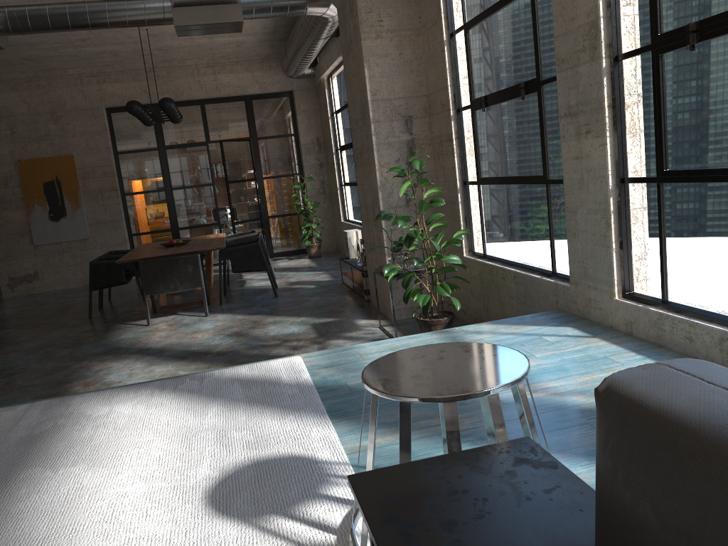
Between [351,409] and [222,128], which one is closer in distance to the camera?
[351,409]

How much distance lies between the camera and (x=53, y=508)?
216cm

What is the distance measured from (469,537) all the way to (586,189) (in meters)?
2.88

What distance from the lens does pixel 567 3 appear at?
137 inches

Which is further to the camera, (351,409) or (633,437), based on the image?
(351,409)

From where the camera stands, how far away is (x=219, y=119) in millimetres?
11834

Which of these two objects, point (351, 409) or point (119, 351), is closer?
point (351, 409)

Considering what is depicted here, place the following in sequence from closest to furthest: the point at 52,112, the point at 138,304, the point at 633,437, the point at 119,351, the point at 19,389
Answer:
the point at 633,437 → the point at 19,389 → the point at 119,351 → the point at 138,304 → the point at 52,112

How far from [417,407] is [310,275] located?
7020mm

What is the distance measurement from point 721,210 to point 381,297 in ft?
13.3

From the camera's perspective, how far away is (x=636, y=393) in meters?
0.86

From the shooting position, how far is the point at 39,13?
19.8 ft

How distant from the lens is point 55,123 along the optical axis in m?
11.0

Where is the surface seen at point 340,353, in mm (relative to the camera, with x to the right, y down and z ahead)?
(-133, 466, 3638)

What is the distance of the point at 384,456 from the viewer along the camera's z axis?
2278 mm

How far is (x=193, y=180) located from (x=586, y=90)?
9.57m

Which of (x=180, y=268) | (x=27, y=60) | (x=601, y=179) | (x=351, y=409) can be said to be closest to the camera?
(x=351, y=409)

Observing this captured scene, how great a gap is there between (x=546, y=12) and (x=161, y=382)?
3.14 meters

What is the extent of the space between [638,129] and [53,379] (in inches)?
197

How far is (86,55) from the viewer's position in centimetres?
1011

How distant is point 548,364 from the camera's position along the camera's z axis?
304 centimetres

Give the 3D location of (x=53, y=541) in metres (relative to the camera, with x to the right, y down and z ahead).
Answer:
(-0.96, 0.83, 1.95)

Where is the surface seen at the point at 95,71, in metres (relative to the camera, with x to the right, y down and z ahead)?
(-4.70, -3.53, 11.05)
